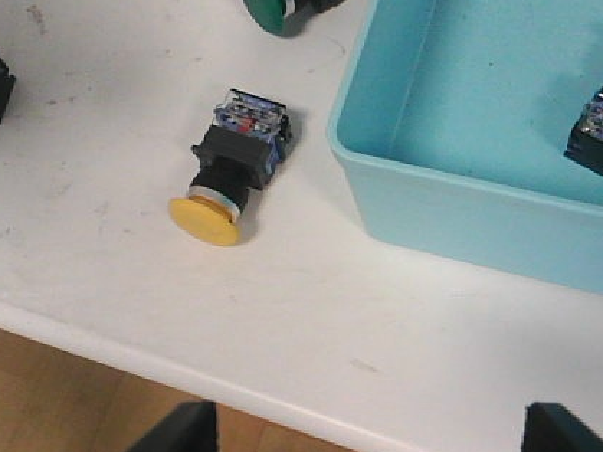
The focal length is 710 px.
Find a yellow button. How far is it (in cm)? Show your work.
Location: (197, 216)
Edges: (170, 202), (238, 236)
Apparent span = √((238 - 170)² + (236 - 202)²) = 76 px
Actual span ≈ 3.7 cm
Depth = focal length × actual span / apparent span = 710 × 3.7 / 76 = 34.6 cm
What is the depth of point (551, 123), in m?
0.388
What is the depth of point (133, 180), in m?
0.394
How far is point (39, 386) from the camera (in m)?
1.107
